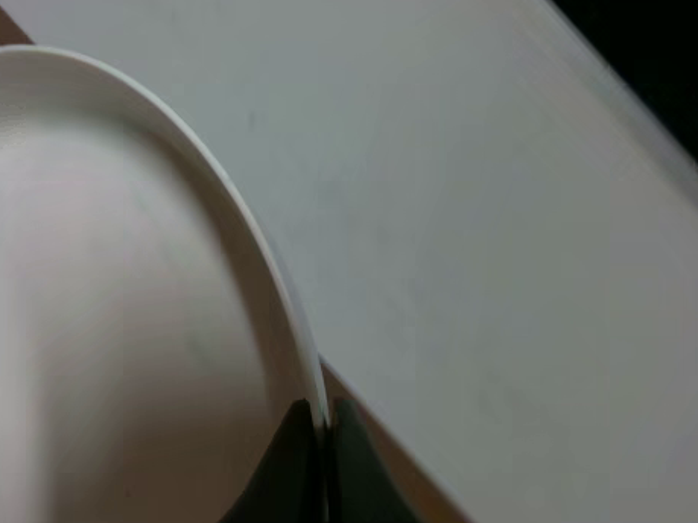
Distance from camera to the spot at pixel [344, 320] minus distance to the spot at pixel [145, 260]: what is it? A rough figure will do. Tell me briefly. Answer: Roughly 373 mm farther from the camera.
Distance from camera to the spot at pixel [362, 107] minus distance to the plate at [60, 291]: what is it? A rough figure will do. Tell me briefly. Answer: Roughly 284 mm farther from the camera.
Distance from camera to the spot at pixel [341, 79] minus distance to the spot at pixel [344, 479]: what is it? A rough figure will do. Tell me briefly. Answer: Roughly 352 mm farther from the camera.
